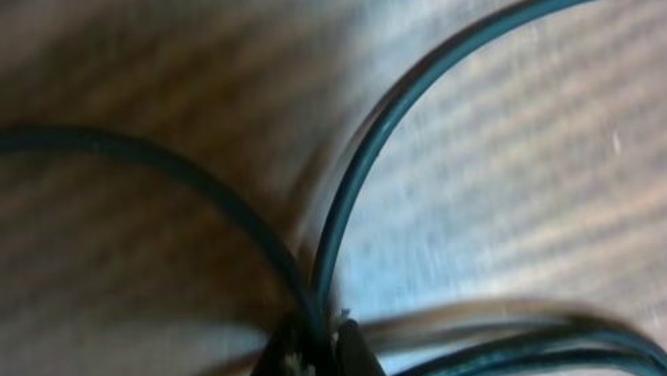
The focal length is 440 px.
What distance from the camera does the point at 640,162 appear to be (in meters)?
0.100

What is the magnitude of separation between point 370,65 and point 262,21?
0.021 metres

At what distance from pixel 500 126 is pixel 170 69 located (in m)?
0.065

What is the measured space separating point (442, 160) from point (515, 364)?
61mm

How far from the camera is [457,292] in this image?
10.4 cm

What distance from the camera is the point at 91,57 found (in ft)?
0.239

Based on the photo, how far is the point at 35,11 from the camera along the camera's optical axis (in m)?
0.069

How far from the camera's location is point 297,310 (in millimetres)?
96

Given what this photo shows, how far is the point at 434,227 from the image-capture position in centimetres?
9.6

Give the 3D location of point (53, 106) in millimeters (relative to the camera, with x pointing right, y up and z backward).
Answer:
(-48, 14, -74)

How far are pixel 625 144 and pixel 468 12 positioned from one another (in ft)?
0.160

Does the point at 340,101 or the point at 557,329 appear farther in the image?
the point at 557,329

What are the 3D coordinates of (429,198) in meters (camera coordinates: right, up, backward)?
(0.020, -0.002, -0.094)

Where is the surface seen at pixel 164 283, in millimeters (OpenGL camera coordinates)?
(-34, -19, -89)

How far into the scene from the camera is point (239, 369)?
0.328ft

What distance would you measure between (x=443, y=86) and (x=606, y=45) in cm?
3.5

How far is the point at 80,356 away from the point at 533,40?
11.3cm

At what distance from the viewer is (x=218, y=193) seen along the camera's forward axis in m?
0.083

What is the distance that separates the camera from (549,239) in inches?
4.06

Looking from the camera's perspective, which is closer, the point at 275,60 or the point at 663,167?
the point at 275,60
